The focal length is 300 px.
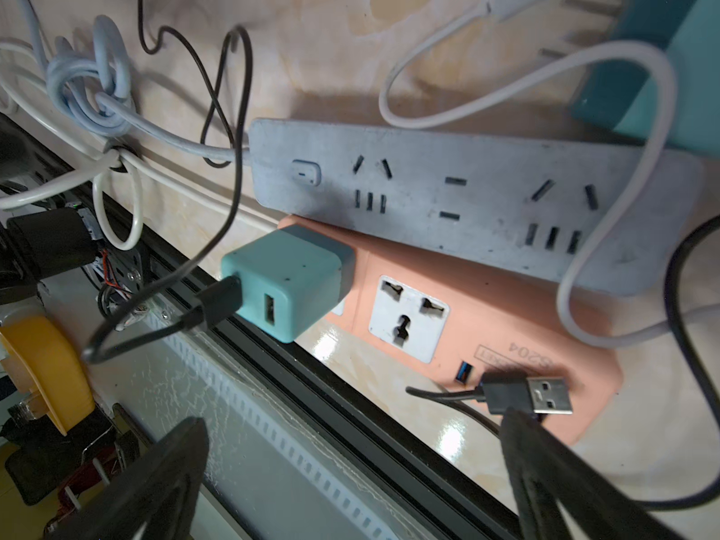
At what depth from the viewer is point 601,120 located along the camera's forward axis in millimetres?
93

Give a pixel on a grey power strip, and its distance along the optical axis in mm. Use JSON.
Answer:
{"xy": [466, 201], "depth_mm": 117}

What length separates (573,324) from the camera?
0.111 m

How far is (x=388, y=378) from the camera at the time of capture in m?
0.206

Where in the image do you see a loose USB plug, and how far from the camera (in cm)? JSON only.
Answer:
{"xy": [539, 394], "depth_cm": 12.0}

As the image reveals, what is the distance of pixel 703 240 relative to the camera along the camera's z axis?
109 mm

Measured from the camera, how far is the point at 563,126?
0.116 metres

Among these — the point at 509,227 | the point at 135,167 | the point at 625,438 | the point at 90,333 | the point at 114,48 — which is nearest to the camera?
the point at 509,227

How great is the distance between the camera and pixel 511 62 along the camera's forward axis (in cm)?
11.7

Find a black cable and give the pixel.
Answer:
(210,299)

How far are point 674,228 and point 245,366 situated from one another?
12.03 inches

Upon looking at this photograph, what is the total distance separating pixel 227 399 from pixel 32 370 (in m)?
0.502

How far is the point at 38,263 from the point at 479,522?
435 mm

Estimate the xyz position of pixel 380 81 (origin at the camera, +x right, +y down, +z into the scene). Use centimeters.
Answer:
(0.9, -8.4, 14.2)

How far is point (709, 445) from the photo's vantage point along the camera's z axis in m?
0.130

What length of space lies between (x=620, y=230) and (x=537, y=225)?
2.3 centimetres

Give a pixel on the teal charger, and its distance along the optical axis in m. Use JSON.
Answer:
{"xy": [285, 285], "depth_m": 0.113}

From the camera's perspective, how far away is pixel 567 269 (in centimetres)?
10.9

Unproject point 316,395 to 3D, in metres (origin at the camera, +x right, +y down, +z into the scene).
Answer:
(-0.036, 0.095, 0.250)

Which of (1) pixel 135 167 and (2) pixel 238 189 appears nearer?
(2) pixel 238 189

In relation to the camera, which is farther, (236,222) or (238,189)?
(236,222)

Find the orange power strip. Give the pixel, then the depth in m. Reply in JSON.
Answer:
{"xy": [515, 336], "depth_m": 0.122}
